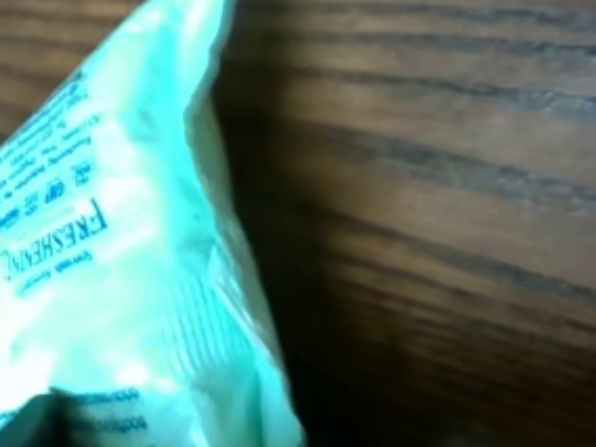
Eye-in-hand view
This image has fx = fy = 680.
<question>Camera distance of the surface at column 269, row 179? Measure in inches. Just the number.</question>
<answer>3.7</answer>
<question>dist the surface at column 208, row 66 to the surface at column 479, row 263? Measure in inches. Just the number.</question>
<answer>1.5</answer>
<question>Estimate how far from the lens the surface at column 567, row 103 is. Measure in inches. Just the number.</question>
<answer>2.9</answer>
